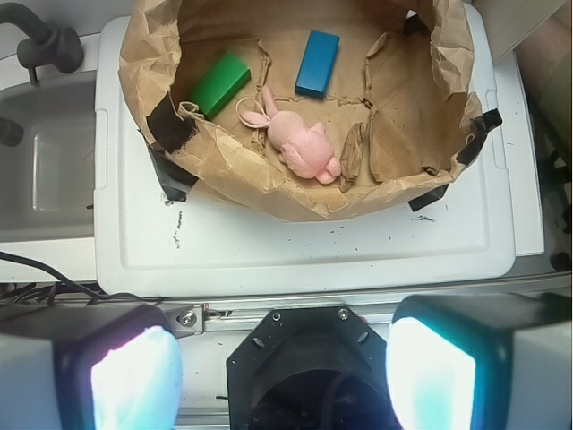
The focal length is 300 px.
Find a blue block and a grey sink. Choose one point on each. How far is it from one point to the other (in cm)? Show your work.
Blue block: at (318, 64), depth ≈ 27.9 cm
Grey sink: at (45, 160), depth ≈ 30.2 cm
Offset across the image ≈ 30.2 cm
Depth offset = 30.2 − 27.9 = 2.3 cm
Distance = √(offset across the image² + depth offset²) = √(30.2² + 2.3²) = 30.3 cm
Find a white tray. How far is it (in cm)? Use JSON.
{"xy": [314, 243], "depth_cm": 28.4}
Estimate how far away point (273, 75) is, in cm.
29.4
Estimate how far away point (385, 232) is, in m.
0.284
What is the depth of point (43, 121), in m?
0.305
